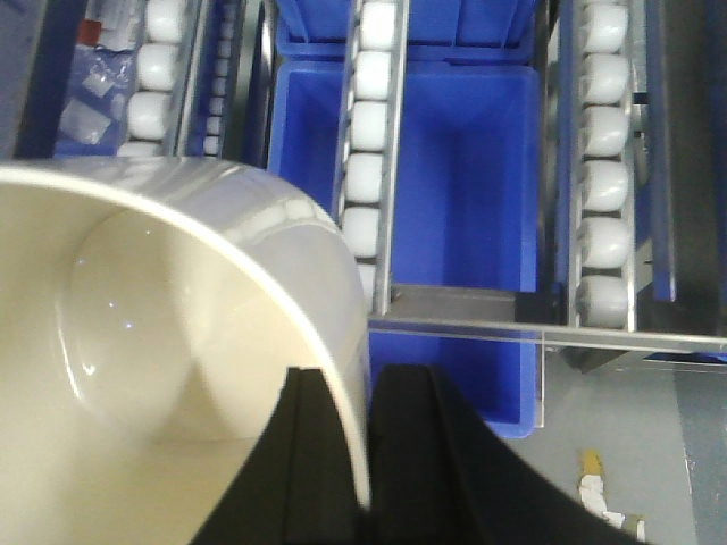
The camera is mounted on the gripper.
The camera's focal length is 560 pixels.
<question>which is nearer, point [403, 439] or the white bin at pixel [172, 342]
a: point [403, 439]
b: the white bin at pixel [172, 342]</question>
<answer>a</answer>
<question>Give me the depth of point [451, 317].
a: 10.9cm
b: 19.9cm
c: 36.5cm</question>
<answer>c</answer>
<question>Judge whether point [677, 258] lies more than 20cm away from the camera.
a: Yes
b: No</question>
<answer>a</answer>
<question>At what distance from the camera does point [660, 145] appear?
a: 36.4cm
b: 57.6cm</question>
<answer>a</answer>
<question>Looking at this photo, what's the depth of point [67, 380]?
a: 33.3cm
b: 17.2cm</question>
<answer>b</answer>
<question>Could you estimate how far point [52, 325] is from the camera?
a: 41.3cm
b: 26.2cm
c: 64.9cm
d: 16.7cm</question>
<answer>d</answer>
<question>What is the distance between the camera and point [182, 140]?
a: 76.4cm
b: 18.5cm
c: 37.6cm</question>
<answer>c</answer>
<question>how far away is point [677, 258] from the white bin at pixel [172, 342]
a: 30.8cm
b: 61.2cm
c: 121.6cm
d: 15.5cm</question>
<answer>a</answer>
